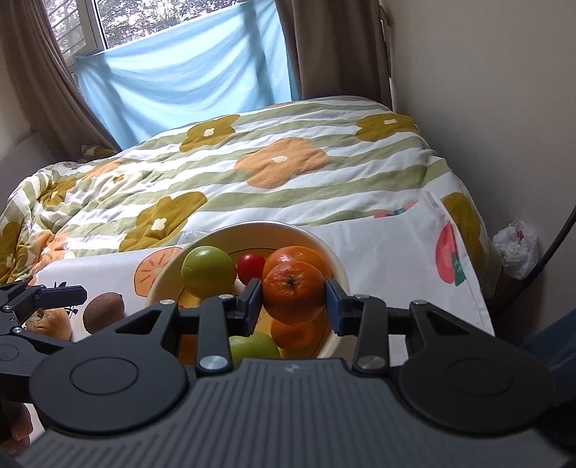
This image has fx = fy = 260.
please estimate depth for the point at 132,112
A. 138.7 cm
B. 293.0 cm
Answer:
A
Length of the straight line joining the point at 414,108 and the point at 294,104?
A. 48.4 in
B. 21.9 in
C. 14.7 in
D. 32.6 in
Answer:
B
